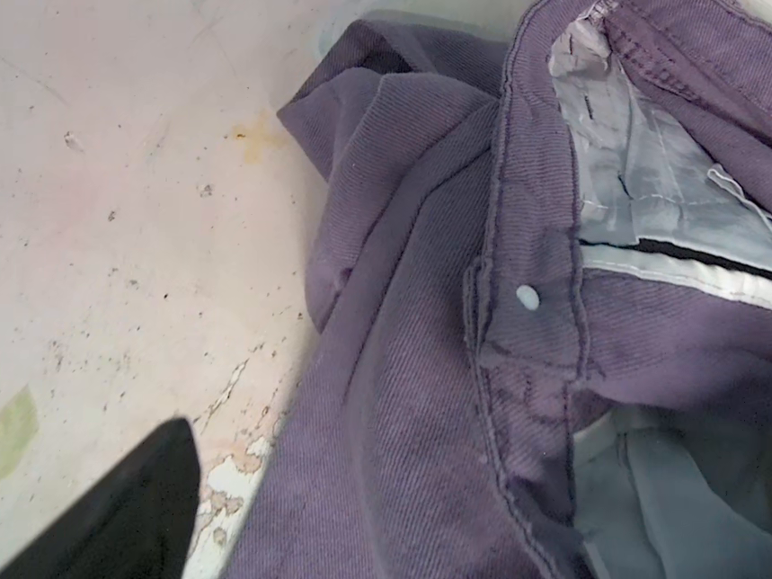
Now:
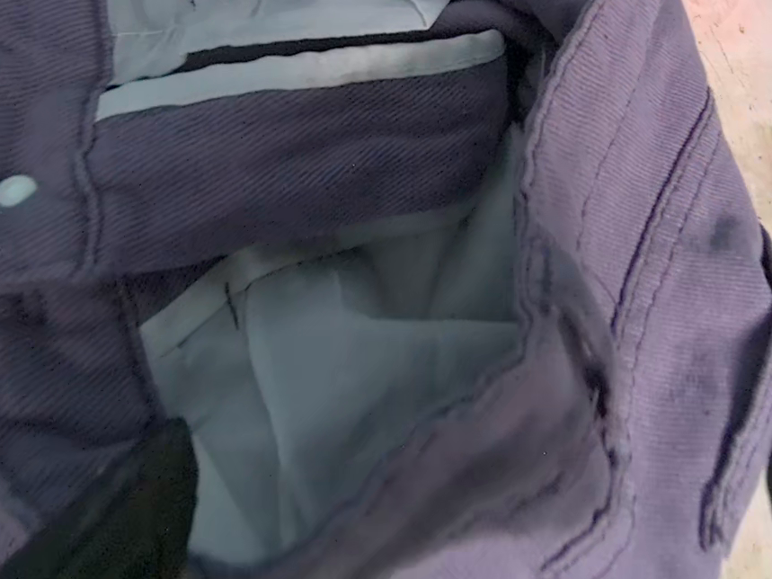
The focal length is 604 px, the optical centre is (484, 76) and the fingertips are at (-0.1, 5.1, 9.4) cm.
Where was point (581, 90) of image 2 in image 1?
out of view
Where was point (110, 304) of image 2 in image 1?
[562, 408]
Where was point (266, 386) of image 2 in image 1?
[652, 523]
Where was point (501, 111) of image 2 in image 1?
out of view
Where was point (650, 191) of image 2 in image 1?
out of view
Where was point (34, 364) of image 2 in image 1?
[524, 435]
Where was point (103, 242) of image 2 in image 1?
[591, 364]
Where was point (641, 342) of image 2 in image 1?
out of view
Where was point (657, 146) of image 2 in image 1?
out of view
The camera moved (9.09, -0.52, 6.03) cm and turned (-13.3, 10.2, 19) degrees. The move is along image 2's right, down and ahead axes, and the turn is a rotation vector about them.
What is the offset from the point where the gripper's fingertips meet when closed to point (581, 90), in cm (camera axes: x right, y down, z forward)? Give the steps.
Match in image 1: out of view, so can't triangulate
Depth by eye ≈ 14.0 cm
Right of the camera = (x - centre x) · depth / focal length = (581 - 484) · 14.0 / 604 = 2.2 cm
Down from the camera = (y - centre y) · depth / focal length = (90 - 76) · 14.0 / 604 = 0.3 cm
Offset = (right, down, depth) - fingertips = (2.2, 0.3, 14.0) - (-0.1, 5.1, 9.4) = (2.3, -4.8, 4.6) cm
Between the fingers? no
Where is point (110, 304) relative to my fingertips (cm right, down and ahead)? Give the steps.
Match in image 1: (562, 408)
Lens distortion: small
With the camera's turn undone = (562, 408) rotated by (13.3, -10.2, -19) degrees = (525, 220)
Disparity in x = 525 - 110 = 415 px
Pixels from centre = 525 - 484 = 41 px
Depth = (focal length · move right - pixels from centre · move ahead) / disparity = (604 · 9.09 - 41 · 6.03) / 415 = (5490.36 - 247.23) / 415 = 5243.13 / 415 = 12.6 cm
Right of the camera ≈ -7.8 cm
Down from the camera ≈ 4.4 cm
Offset = (right, down, depth) - fingertips = (-7.8, 4.4, 12.6) - (-0.1, 5.1, 9.4) = (-7.7, -0.7, 3.2) cm
Between the fingers? no
